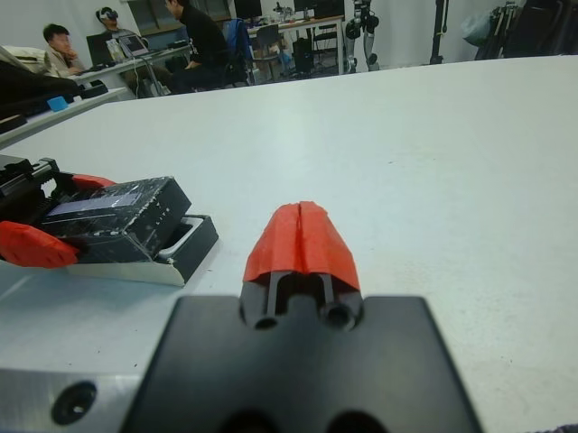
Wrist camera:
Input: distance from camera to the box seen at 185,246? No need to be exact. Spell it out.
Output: one hundred seventy-six millimetres
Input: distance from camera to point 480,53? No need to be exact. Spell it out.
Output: two thousand one hundred ninety-one millimetres
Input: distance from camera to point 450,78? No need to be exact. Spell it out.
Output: four hundred forty-seven millimetres
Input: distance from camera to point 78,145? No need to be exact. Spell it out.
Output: four hundred eighty-three millimetres
